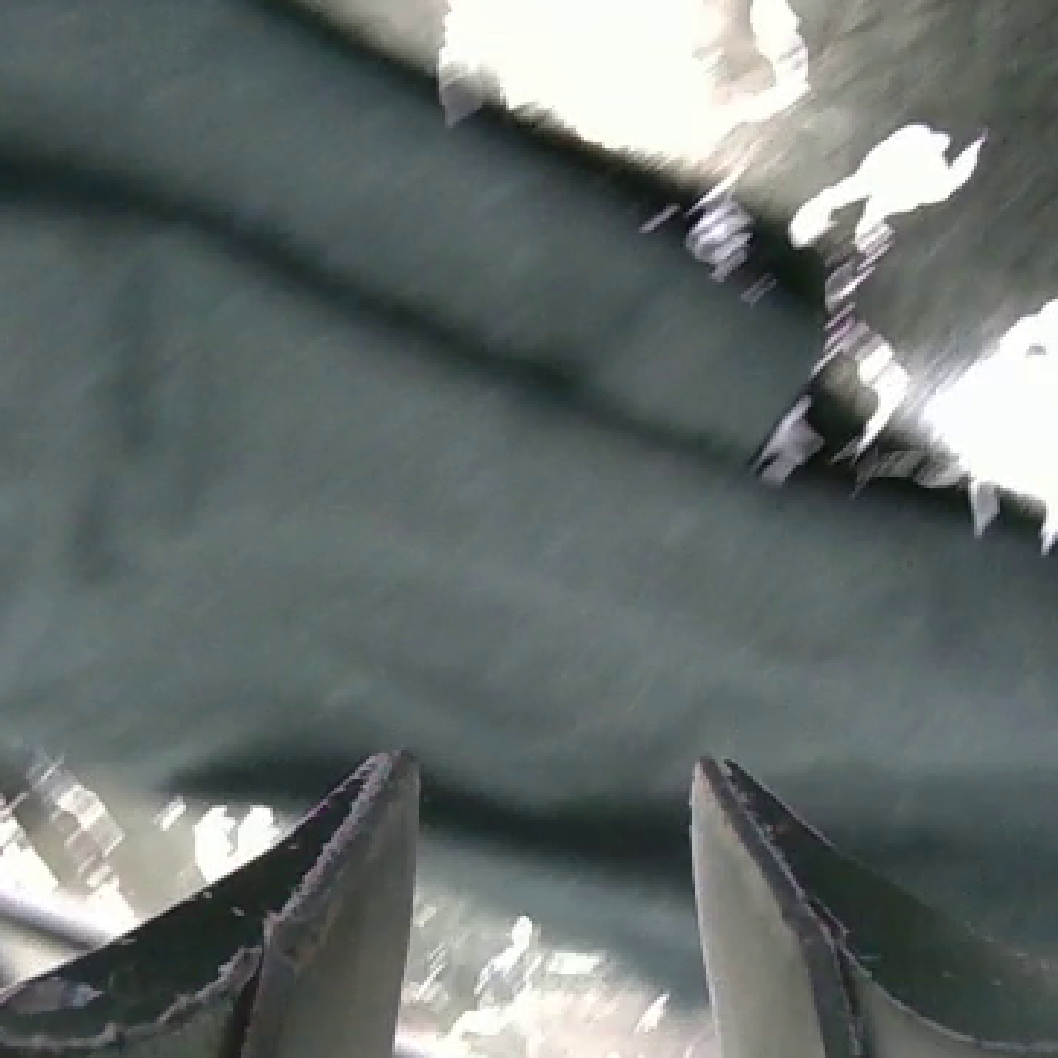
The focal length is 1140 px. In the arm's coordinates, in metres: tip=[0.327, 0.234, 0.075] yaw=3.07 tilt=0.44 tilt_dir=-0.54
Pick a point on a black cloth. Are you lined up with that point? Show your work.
Black cloth: at (225, 425)
Spot straight below the gripper: (670, 571)
Gap right in the image ≈ -0.079 m
Gap up in the image ≈ 0.013 m
Image right, in the arm's axes = (cos(yaw), sin(yaw)) = (cos(3.07), sin(3.07)) = (-0.997, 0.072)
Image up, in the arm's axes = (-sin(yaw), cos(yaw)) = (-0.072, -0.997)
Move = gap right × image right + gap up × image up = -0.079 × (-0.997, 0.072) + 0.013 × (-0.072, -0.997) = (0.078, -0.019) m
New position = tip + move = (0.327, 0.234) + (0.078, -0.019) = (0.405, 0.215) m
Distance to move = √(0.078² + (-0.019)²) = 0.080 m
Lined up (within 0.02 m)? 0.080 ≥ 0.02, so no
